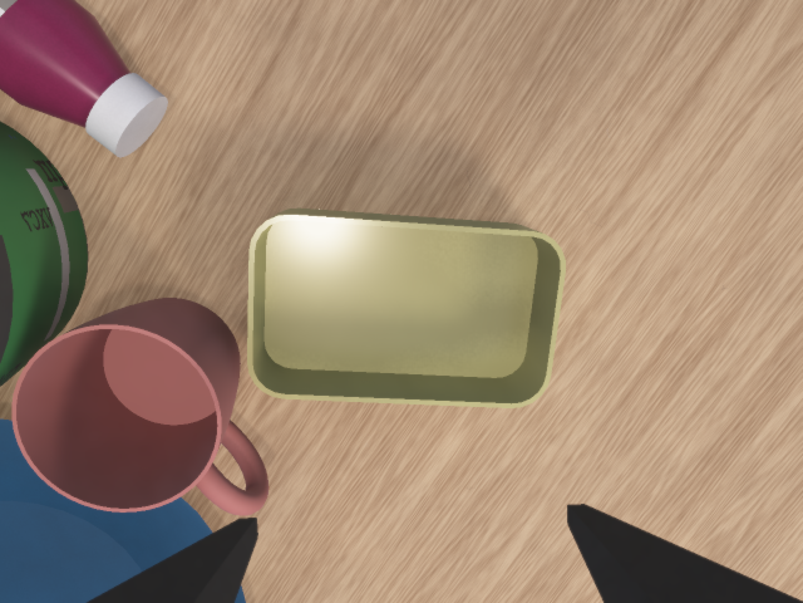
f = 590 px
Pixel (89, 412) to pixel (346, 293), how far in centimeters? 12 cm
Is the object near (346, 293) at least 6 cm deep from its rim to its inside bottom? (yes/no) no
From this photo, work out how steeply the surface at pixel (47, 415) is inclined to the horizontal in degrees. 87°
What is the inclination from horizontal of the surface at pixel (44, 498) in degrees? 19°
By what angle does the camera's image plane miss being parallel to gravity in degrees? 76°
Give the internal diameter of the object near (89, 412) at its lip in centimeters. 7 cm
